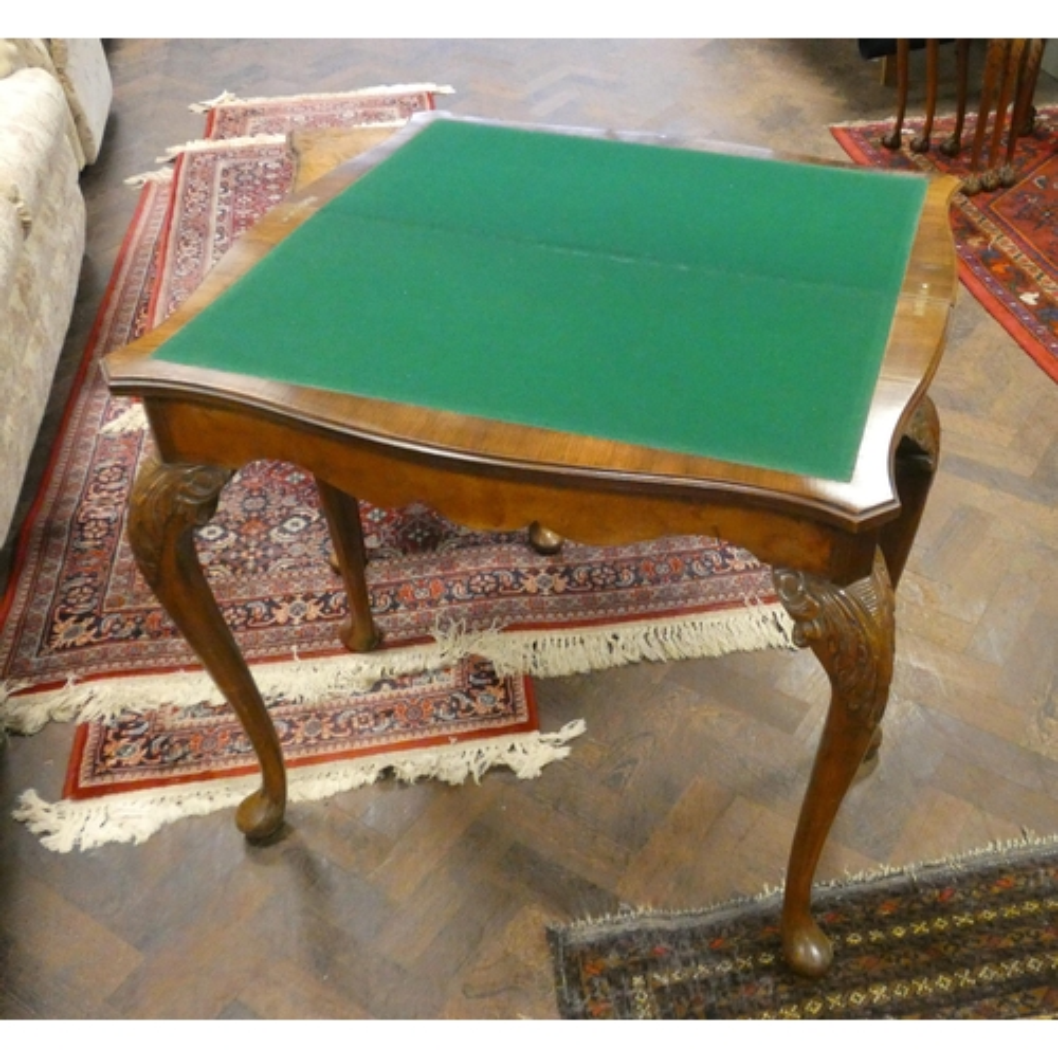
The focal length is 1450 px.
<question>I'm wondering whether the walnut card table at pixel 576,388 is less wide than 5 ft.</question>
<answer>yes</answer>
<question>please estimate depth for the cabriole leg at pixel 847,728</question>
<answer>5.4 ft</answer>
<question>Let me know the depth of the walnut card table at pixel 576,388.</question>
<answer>5.2 ft</answer>
